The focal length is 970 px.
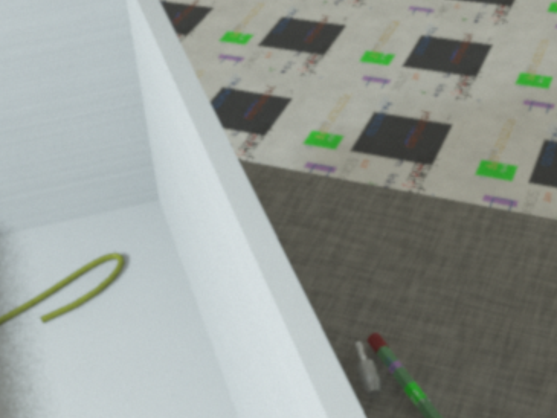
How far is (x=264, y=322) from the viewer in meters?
0.361

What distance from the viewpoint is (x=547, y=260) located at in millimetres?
602

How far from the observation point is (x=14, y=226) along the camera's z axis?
0.645 metres

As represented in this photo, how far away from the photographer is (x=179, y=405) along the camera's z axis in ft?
1.695

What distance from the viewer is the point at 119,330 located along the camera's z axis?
566 mm

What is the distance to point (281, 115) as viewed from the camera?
2171 millimetres

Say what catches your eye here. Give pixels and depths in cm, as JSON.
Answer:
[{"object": "plug", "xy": [367, 374], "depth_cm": 51.8}]

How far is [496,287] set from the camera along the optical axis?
58.4 centimetres
